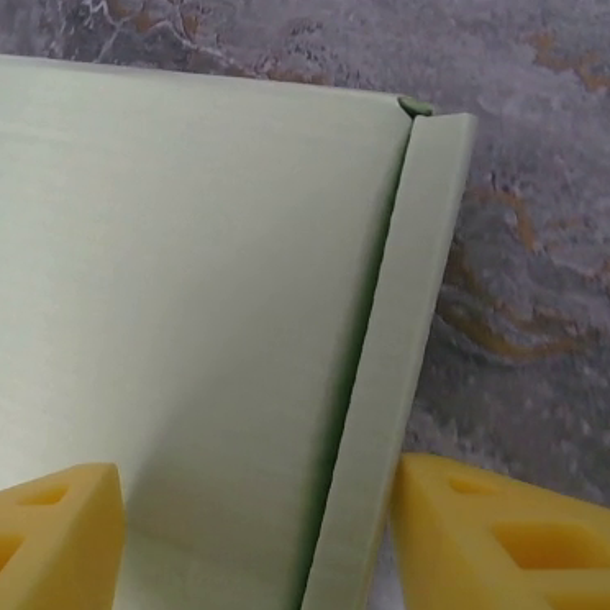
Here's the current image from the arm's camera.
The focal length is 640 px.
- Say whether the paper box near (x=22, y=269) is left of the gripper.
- yes
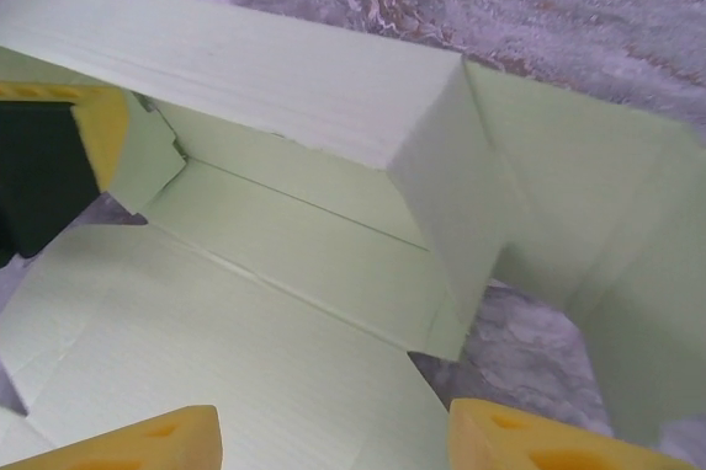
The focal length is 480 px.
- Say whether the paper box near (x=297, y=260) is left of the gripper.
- yes
